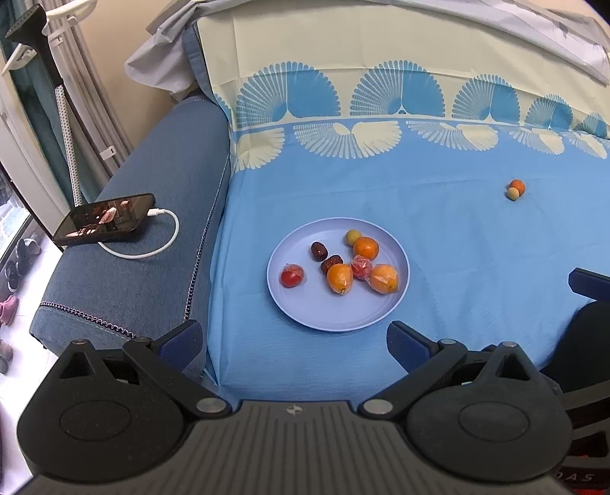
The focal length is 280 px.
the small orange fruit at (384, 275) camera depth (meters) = 0.36
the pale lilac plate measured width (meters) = 0.20
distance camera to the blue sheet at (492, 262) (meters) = 0.37
